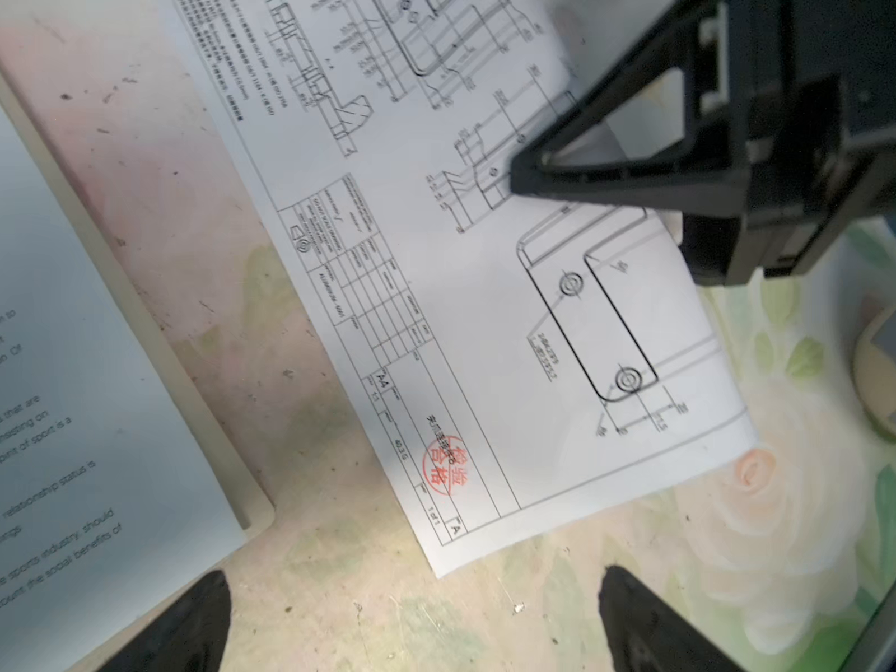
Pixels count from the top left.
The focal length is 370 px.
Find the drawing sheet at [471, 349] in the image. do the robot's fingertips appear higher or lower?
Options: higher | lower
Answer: lower
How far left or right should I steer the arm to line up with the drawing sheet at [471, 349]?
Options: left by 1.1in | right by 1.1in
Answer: right by 1.1in
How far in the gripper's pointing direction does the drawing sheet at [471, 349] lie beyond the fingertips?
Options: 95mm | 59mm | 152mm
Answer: 95mm
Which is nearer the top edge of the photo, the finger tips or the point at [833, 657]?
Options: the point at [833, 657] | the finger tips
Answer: the finger tips
